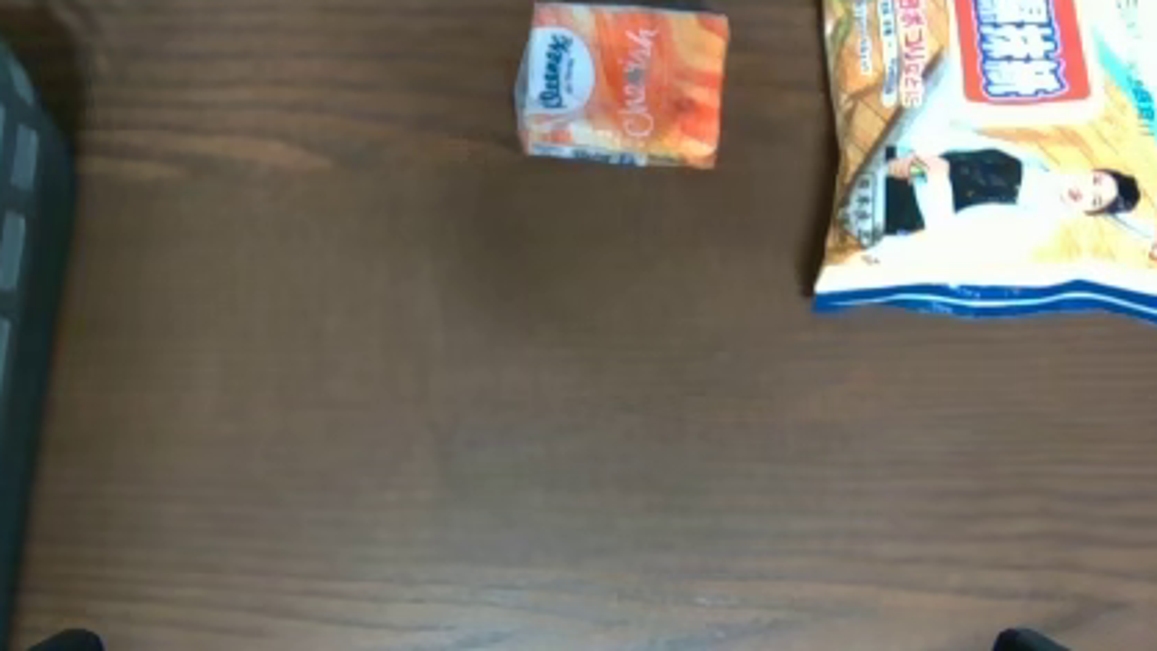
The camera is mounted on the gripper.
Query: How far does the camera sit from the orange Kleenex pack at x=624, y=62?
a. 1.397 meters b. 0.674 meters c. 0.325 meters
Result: c
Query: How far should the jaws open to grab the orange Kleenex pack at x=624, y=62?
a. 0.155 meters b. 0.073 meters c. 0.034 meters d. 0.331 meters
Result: b
